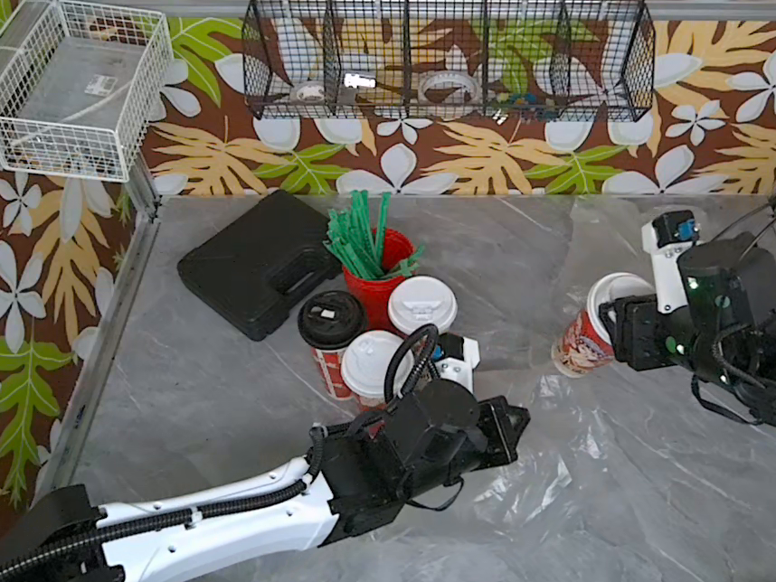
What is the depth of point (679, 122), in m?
1.140
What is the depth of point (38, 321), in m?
0.930
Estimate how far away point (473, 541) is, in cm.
75.2
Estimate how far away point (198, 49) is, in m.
1.024
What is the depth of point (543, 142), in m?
1.176
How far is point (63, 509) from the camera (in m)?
0.443
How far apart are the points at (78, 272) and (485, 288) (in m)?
0.649
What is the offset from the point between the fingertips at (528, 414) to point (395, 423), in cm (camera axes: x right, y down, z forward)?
-14.4, -3.2, -18.0
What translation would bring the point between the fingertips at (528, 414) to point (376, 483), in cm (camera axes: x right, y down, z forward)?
-16.1, 2.2, -17.5
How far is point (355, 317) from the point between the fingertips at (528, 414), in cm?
24.9
